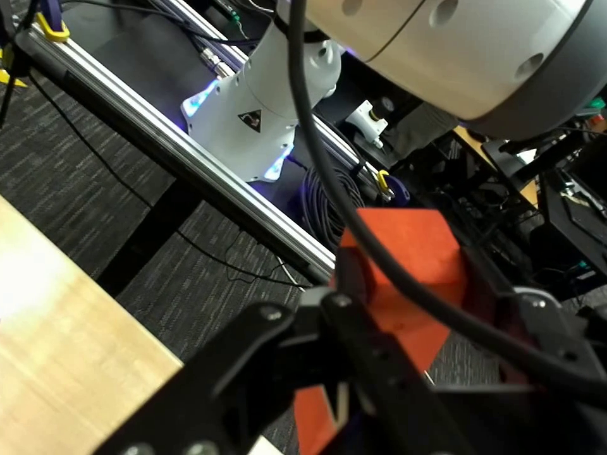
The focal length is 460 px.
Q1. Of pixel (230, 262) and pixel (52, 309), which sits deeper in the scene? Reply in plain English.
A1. Looks like pixel (230, 262).

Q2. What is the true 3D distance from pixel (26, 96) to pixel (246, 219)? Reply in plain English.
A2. About 1.36 meters, straight-line.

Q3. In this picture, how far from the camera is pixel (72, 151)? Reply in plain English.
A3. Looks like 1.66 meters.

